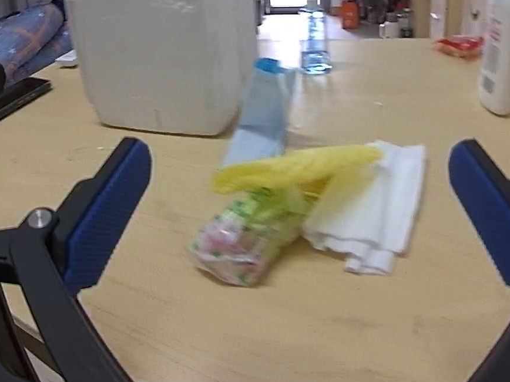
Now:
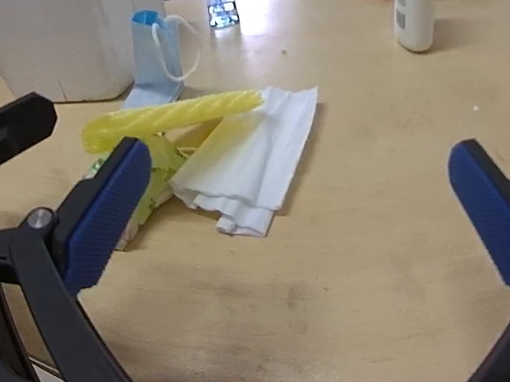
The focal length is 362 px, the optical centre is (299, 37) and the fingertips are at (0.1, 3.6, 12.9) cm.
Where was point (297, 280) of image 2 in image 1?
[420, 312]
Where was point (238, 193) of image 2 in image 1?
[368, 238]
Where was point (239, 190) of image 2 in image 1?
[368, 235]
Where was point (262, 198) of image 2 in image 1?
[387, 242]
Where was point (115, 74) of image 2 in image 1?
[219, 113]
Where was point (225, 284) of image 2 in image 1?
[354, 316]
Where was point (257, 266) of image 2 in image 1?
[383, 300]
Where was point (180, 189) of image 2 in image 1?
[310, 232]
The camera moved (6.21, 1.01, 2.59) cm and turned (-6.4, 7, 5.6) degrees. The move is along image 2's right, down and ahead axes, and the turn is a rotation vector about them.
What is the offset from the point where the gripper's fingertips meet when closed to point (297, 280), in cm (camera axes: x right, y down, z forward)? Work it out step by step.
Same point in image 1: (420, 312)
Lens distortion: too large to triangulate
Depth by eye ≈ 14.6 cm
Right of the camera ≈ -0.1 cm
Down from the camera ≈ 11.8 cm
Offset = (right, down, depth) - fingertips = (-0.1, 11.8, 14.6) - (0.1, 3.6, 12.9) = (-0.2, 8.2, 1.7) cm
Is that point where the fingertips would close? no
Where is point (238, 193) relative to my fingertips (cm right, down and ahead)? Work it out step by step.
Same point in image 1: (368, 238)
Lens distortion: too large to triangulate
Depth by eye ≈ 18.7 cm
Right of the camera ≈ -3.4 cm
Down from the camera ≈ 8.8 cm
Offset = (right, down, depth) - fingertips = (-3.4, 8.8, 18.7) - (0.1, 3.6, 12.9) = (-3.5, 5.2, 5.8) cm
Is that point where the fingertips would close? no
